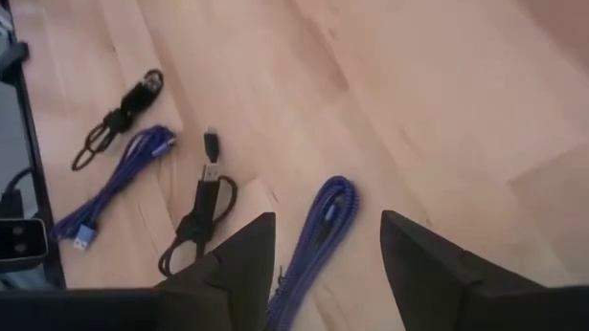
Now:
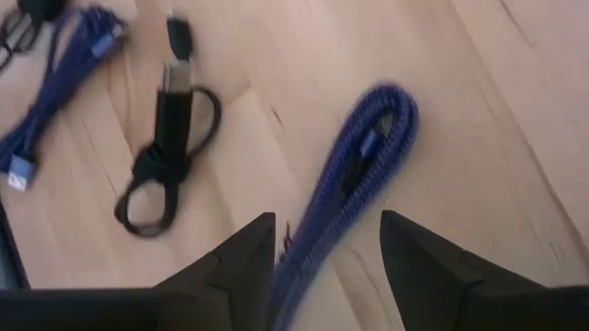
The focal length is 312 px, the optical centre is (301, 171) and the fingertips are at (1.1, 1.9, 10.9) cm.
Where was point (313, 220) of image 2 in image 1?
[297, 263]
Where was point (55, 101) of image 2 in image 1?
[119, 186]
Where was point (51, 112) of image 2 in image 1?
[113, 194]
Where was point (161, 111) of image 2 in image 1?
[199, 193]
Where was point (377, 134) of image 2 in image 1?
[335, 206]
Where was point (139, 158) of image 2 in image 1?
[181, 223]
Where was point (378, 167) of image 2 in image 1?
[337, 226]
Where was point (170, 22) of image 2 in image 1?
[206, 134]
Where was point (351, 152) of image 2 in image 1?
[320, 218]
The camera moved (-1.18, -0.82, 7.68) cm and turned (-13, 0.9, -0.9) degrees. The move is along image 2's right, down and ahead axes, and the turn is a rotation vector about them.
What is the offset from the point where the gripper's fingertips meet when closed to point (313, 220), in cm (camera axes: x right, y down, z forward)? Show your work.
Same point in image 1: (297, 263)
Lens distortion: small
Corrected for the turn = (297, 263) rotated by (13, -0.9, 0.9) degrees = (291, 190)
Parallax in y = 190 - 220 = -30 px
Pixels from centre = 190 - 171 = 19 px
Depth = (focal length × move down - pixels from centre × move ahead) / parallax = (312 × (-0.82) - 19 × 7.68) / (-30) = (-255.84 - 145.92) / (-30) = -401.76 / (-30) = 13.4 cm
Right of the camera = (x - centre x) × depth / focal length = (313 - 301) × 13.4 / 312 = 0.5 cm
Down from the camera = (y - centre y) × depth / focal length = (220 - 171) × 13.4 / 312 = 2.1 cm
Offset = (right, down, depth) - fingertips = (0.5, 2.1, 13.4) - (1.1, 1.9, 10.9) = (-0.6, 0.2, 2.5) cm
Between the fingers? no
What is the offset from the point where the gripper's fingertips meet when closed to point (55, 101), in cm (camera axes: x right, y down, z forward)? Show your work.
Same point in image 1: (119, 186)
Lens distortion: small
Corrected for the turn = (119, 186) rotated by (13, -0.9, 0.9) degrees = (110, 111)
Parallax in x = 110 - 55 = 55 px
Pixels from centre = 110 - 301 = -191 px
Depth = (focal length × move right - pixels from centre × move ahead) / parallax = (312 × (-1.18) - (-191) × 7.68) / 55 = (-368.16 - (-1466.88)) / 55 = 1098.72 / 55 = 20.0 cm
Right of the camera ≈ -16.0 cm
Down from the camera ≈ -4.5 cm
Offset = (right, down, depth) - fingertips = (-16.0, -4.5, 20.0) - (1.1, 1.9, 10.9) = (-17.1, -6.4, 9.1) cm
Between the fingers? no
